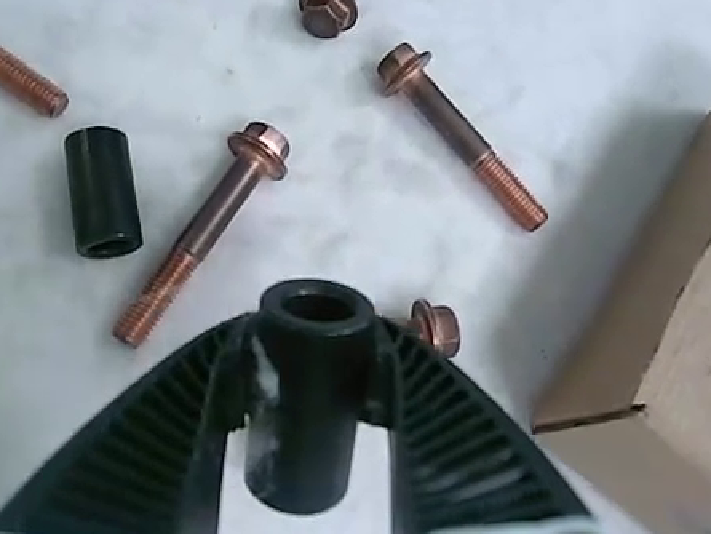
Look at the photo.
- deeper of point (413, 202) and the short black cylindrical sleeve near (310, 424): point (413, 202)
- farther item, point (35, 136) vs point (512, 47): point (512, 47)
- camera proximity point (499, 395) vs point (269, 342): point (269, 342)
- farther one between point (45, 19) and point (681, 518): point (45, 19)
- the short black cylindrical sleeve near (310, 424) ↔ point (512, 47) distance: 0.182 m
